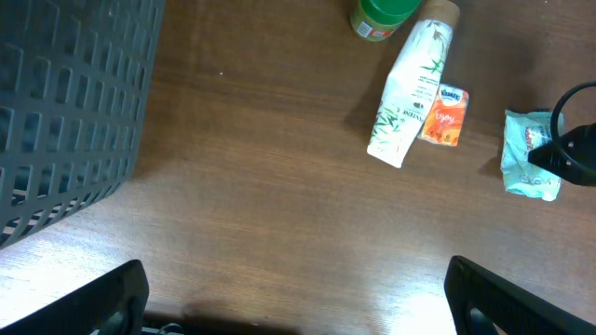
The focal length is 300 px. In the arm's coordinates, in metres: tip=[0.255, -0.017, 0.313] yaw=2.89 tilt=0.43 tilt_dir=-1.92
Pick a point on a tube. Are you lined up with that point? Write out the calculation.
Tube: pixel (416, 71)
Spot straight below the gripper: (288, 186)
Error right in the picture ≈ 0.162 m
Error up in the picture ≈ 0.153 m
Picture right, in the arm's axes = (cos(yaw), sin(yaw)) = (cos(2.89), sin(2.89)) = (-0.969, 0.249)
Picture up, in the arm's axes = (-sin(yaw), cos(yaw)) = (-0.249, -0.969)
Move = error right · picture right + error up · picture up = 0.162 · (-0.969, 0.249) + 0.153 · (-0.249, -0.969) = (-0.195, -0.108) m
Goal = tip + move = (0.255, -0.017) + (-0.195, -0.108) = (0.060, -0.125) m
Length of the move = √((-0.195)² + (-0.108)²) = 0.223 m
Lined up (within 0.02 m)? 0.223 ≥ 0.02, so no
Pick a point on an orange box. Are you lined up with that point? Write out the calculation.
Orange box: pixel (441, 128)
Spot straight below the gripper: (288, 186)
Error right in the picture ≈ 0.202 m
Error up in the picture ≈ 0.081 m
Picture right, in the arm's axes = (cos(yaw), sin(yaw)) = (cos(2.89), sin(2.89)) = (-0.969, 0.249)
Picture up, in the arm's axes = (-sin(yaw), cos(yaw)) = (-0.249, -0.969)
Move = error right · picture right + error up · picture up = 0.202 · (-0.969, 0.249) + 0.081 · (-0.249, -0.969) = (-0.216, -0.028) m
Goal = tip + move = (0.255, -0.017) + (-0.216, -0.028) = (0.039, -0.045) m
Length of the move = √((-0.216)² + (-0.028)²) = 0.218 m
Lined up (within 0.02 m)? 0.218 ≥ 0.02, so no
